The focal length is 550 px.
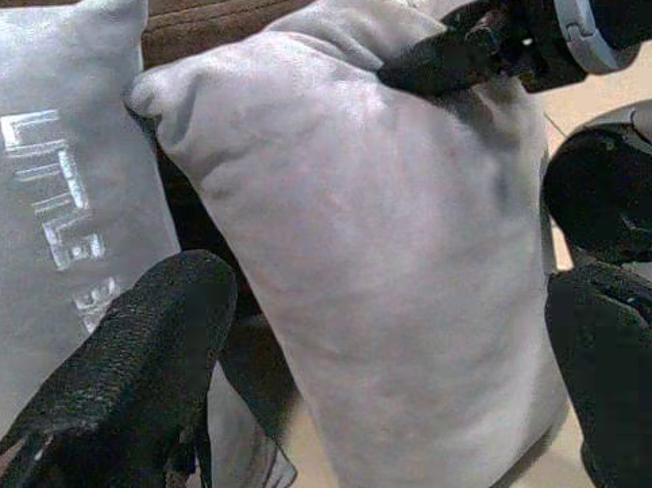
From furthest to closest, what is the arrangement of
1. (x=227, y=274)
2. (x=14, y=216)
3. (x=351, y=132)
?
(x=351, y=132)
(x=14, y=216)
(x=227, y=274)

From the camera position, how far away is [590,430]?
8.7 cm

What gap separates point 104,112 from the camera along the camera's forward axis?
0.839 feet

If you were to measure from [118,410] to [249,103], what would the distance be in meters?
0.238

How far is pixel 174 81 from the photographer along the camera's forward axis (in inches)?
10.85

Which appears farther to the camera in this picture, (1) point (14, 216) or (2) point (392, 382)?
(2) point (392, 382)

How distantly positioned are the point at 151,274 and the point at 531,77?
0.229 metres

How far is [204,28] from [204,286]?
28.0 centimetres

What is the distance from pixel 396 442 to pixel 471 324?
108 mm

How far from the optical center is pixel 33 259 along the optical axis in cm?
25.8

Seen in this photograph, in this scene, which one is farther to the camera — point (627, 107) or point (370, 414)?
point (370, 414)

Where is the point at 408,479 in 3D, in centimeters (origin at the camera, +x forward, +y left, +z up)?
(41.8, -6.2, -17.9)

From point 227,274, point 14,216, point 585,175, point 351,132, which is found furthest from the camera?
point 585,175

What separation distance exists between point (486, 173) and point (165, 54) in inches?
8.03

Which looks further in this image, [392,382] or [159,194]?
[392,382]

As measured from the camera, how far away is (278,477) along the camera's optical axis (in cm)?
47.6

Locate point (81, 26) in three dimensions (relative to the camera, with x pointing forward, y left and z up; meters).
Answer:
(0.245, 0.108, 0.096)

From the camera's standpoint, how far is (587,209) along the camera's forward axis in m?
0.348

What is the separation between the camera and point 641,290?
0.267ft

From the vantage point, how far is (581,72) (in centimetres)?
24.0

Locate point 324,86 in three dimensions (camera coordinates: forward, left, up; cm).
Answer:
(29.0, 0.1, 8.3)

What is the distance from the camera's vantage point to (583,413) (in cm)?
8.9

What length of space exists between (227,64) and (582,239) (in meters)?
0.250
